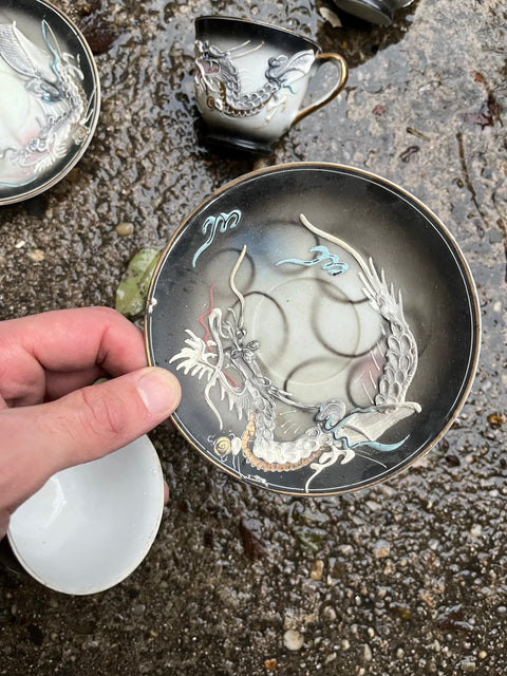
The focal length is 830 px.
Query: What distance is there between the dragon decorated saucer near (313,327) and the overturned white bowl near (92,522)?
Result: Roughly 135 mm.
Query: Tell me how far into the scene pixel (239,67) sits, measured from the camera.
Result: It's 362 mm away.
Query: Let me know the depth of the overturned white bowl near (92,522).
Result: The overturned white bowl near (92,522) sits about 375 mm away.
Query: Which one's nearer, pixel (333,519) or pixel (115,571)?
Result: Pixel (115,571) is closest.
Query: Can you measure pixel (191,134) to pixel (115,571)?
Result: About 212 mm, straight-line.
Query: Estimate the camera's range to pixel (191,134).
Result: Close to 412 mm.
